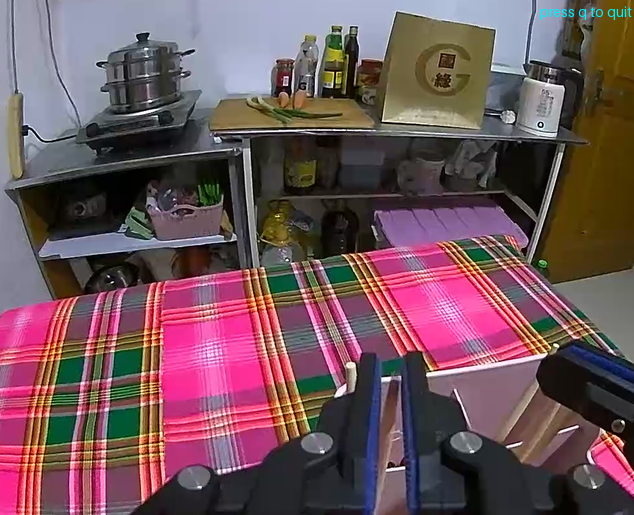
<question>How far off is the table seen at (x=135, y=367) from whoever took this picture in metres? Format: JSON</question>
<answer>{"estimate_m": 0.386}</answer>
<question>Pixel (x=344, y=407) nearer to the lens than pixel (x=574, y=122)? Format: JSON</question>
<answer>{"estimate": true}</answer>
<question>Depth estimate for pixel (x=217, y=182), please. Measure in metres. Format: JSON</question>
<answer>{"estimate_m": 1.088}</answer>
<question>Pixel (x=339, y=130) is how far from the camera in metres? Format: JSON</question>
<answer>{"estimate_m": 0.992}</answer>
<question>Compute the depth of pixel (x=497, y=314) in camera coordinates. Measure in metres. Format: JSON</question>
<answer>{"estimate_m": 0.447}</answer>
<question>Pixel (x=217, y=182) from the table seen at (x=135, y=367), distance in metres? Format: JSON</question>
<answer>{"estimate_m": 0.777}</answer>
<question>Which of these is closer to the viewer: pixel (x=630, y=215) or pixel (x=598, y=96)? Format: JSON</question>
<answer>{"estimate": "pixel (x=598, y=96)"}</answer>
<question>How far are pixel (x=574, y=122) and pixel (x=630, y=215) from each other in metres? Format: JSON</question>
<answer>{"estimate_m": 0.730}</answer>
